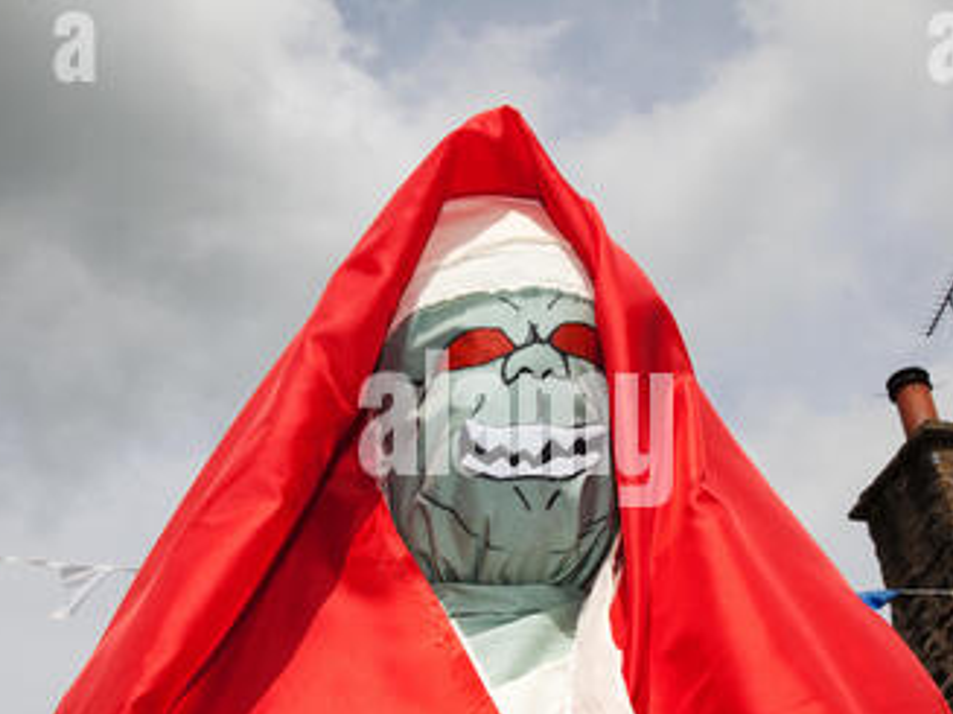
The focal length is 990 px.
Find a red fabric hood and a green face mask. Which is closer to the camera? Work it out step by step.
Red fabric hood: at (383, 686), depth ≈ 81.1 cm
Green face mask: at (505, 441), depth ≈ 95.1 cm
Comparison: 81.1 < 95.1
Answer: red fabric hood
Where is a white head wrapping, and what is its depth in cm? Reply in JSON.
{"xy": [491, 255], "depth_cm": 109.0}
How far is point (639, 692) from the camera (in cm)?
82.7
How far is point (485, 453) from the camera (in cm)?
95.1
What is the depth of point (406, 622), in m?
0.857
